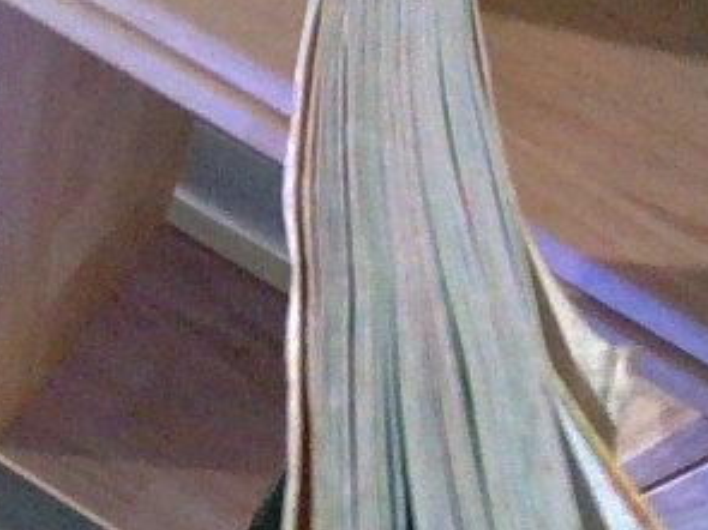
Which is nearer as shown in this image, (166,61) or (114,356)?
(166,61)

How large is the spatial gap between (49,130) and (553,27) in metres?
0.288

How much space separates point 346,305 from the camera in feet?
0.244

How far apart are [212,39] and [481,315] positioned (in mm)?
292

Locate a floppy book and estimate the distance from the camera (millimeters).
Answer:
[399,250], 76 millimeters

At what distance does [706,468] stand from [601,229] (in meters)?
0.121

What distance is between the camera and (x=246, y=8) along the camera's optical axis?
1.170 ft

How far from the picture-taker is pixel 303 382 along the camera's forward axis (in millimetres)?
73

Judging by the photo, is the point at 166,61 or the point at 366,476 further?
the point at 166,61

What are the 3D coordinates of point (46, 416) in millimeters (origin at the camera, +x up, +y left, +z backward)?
(-144, 292, -895)

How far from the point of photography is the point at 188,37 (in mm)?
348

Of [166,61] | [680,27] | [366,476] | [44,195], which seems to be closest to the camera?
[366,476]

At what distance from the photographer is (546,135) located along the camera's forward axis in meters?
0.372

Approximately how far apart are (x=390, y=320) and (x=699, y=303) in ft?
0.994

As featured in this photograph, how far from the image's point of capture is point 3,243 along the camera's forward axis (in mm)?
567

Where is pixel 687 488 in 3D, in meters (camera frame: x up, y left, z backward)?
(-0.095, -0.142, -0.420)

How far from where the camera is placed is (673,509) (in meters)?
0.438

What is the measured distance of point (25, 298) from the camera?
681 mm
